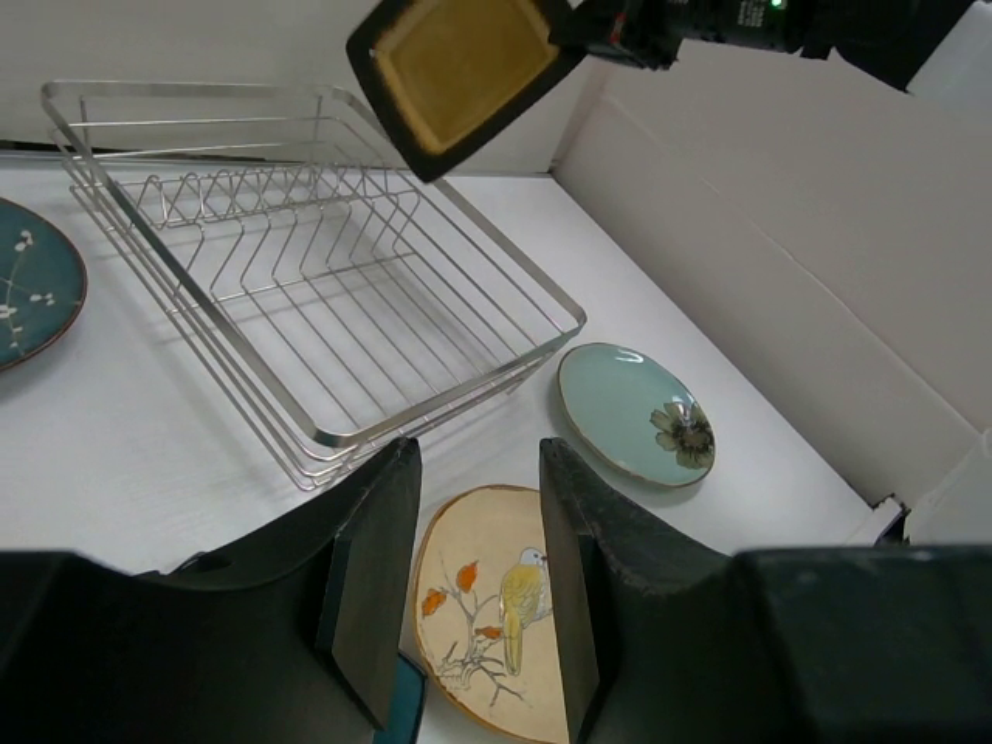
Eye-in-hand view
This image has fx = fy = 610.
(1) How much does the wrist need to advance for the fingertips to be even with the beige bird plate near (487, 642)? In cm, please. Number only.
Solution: 4.5
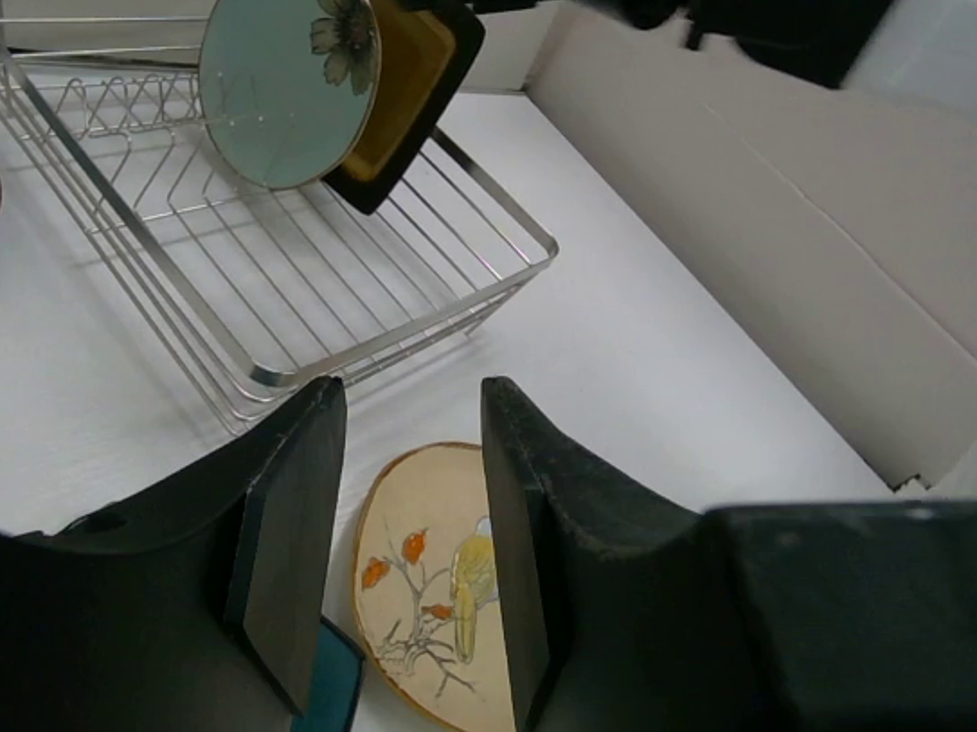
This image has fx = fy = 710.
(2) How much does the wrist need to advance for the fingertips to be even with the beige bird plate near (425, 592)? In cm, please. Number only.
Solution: 5.9
